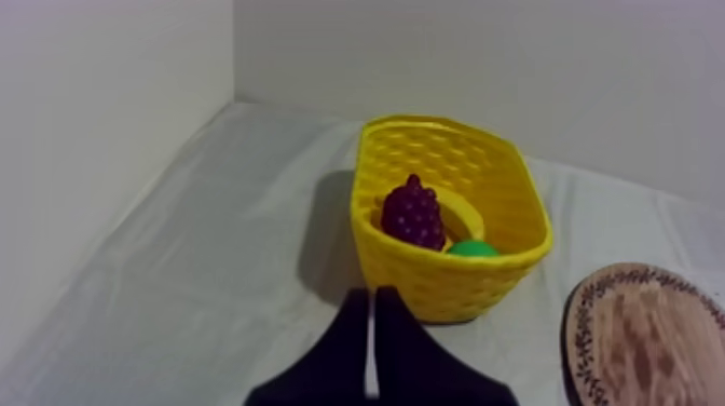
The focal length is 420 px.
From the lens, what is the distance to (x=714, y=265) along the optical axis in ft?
1.610

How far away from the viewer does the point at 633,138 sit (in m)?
0.610

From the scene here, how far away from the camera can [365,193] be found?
449mm

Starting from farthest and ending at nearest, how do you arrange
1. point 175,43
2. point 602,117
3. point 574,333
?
point 602,117 → point 175,43 → point 574,333

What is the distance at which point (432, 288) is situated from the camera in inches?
13.88

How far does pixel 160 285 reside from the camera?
40.4cm

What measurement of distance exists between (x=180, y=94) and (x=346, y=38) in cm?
27.4

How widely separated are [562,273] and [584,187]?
0.738ft

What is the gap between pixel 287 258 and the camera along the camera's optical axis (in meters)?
0.451

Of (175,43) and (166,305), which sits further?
(175,43)

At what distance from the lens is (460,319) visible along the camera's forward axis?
399 millimetres

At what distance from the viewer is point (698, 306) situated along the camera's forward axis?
42.3 cm

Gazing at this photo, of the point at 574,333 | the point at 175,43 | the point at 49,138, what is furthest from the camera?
the point at 175,43

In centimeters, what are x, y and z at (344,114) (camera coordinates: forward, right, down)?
(71.3, -3.0, -15.9)

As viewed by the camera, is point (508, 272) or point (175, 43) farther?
point (175, 43)

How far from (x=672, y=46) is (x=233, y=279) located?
72.8cm

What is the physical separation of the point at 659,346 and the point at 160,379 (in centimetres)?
53.2

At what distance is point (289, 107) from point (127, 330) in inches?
19.31

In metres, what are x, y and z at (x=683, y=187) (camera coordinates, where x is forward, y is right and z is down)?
(0.626, 0.617, -0.037)

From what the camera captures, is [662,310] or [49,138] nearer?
[49,138]

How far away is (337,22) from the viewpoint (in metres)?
0.619

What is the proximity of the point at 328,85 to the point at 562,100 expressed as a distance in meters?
0.393

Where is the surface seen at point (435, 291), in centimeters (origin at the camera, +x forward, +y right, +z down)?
(35.4, 6.3, 7.3)
